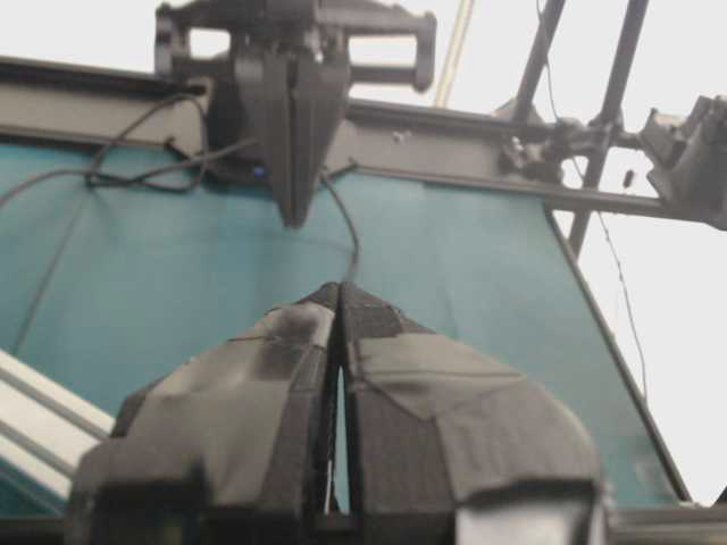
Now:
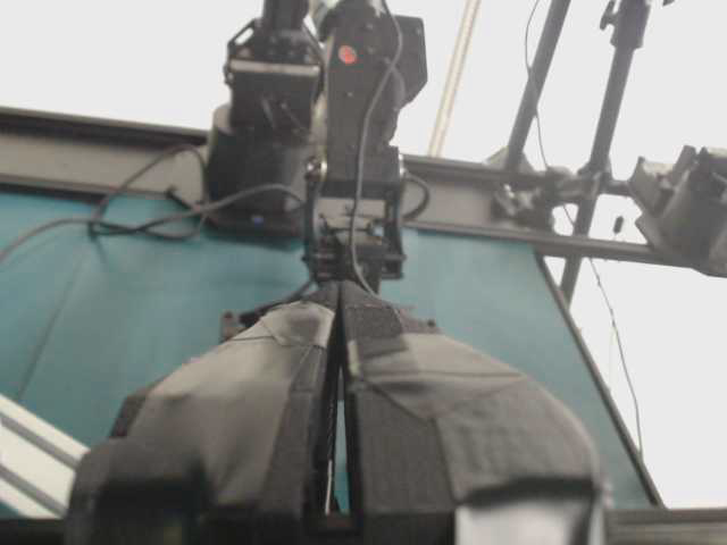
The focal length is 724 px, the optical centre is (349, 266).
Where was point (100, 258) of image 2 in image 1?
[97, 210]
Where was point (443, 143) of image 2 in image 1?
[449, 95]
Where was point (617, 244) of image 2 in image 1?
[627, 198]
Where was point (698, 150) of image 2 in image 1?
[712, 99]
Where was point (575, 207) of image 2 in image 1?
[585, 159]
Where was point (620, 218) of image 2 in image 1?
[631, 172]
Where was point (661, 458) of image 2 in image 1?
[671, 414]
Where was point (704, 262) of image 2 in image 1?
[717, 217]
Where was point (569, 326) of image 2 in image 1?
[578, 280]
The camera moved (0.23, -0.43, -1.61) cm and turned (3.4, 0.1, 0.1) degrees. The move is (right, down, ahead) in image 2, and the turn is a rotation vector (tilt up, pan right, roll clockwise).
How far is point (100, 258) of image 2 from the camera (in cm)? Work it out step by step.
Match in image 1: (97, 210)
Lens distortion: small
Corrected for the turn = (97, 210) rotated by (-3.4, -0.1, -0.1) degrees = (96, 253)
Parallax in y = 253 - 258 = -5 px, too small to triangulate
Estimated depth ≈ 65.3 cm
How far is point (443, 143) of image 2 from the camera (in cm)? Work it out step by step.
Match in image 1: (449, 95)
Lens distortion: small
Corrected for the turn = (449, 95) rotated by (-3.4, -0.1, -0.1) degrees = (446, 140)
Parallax in x = 446 - 443 = 3 px, too small to triangulate
Estimated depth ≈ 138.2 cm
